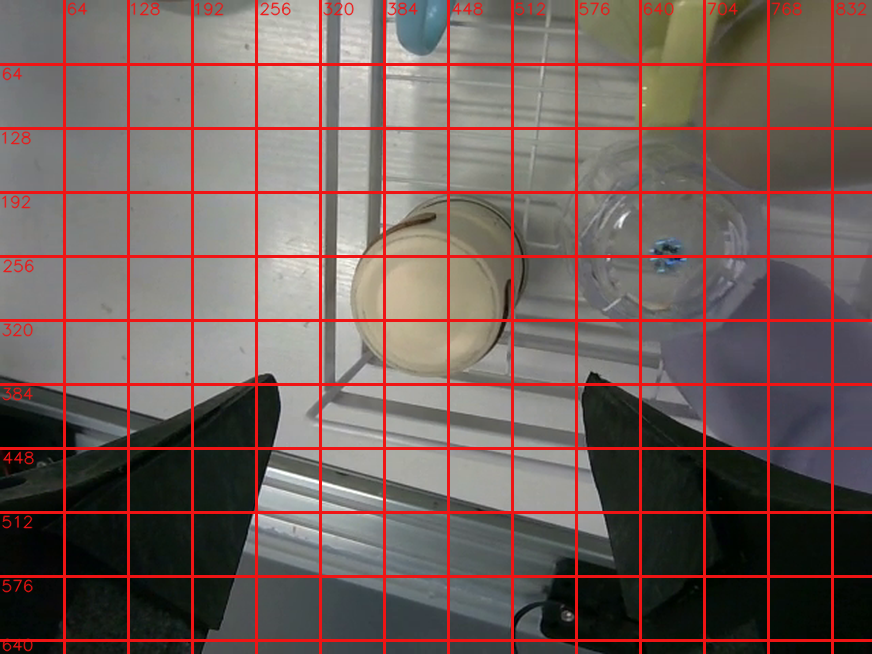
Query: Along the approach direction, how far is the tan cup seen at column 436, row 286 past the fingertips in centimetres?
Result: about 6.8 cm
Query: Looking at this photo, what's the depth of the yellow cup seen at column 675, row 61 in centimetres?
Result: about 18.9 cm
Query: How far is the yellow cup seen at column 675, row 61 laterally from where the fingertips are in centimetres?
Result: 8.6 cm to the right
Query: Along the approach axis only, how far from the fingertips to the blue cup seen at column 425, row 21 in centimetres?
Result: about 16.4 cm
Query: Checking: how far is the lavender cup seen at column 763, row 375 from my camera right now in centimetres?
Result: about 17.8 cm
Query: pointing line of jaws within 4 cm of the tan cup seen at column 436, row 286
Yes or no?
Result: yes
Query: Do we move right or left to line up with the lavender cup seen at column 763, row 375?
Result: right
